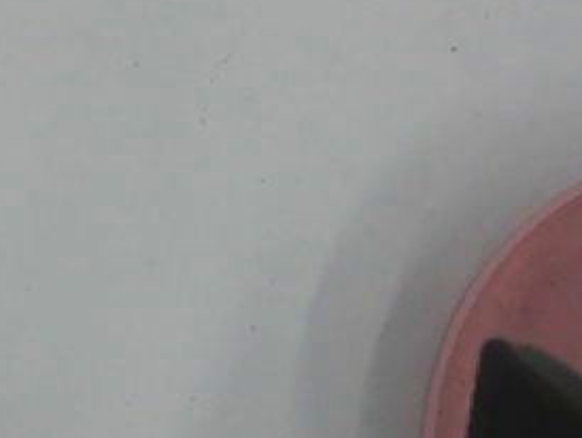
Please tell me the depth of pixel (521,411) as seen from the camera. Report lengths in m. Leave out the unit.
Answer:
0.111
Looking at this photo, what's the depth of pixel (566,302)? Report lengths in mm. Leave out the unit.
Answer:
350
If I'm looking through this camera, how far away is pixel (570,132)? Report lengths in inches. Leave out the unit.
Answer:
14.7
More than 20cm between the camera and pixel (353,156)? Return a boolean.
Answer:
True
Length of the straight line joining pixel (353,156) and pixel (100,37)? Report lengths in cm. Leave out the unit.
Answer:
9.4
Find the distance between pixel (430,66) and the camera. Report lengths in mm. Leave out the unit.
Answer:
368
